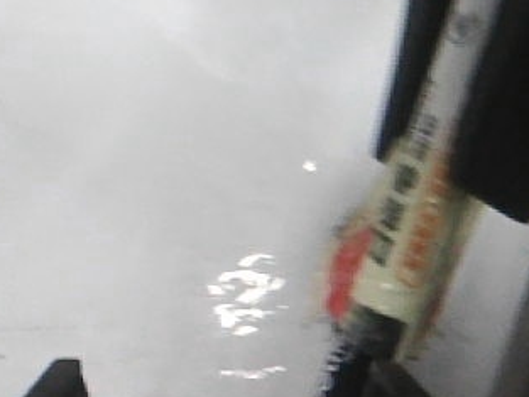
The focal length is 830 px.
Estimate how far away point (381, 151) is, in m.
0.173
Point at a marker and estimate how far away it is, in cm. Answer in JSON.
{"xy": [418, 212], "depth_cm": 15.8}
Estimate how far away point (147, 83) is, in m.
0.283
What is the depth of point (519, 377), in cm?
27.9
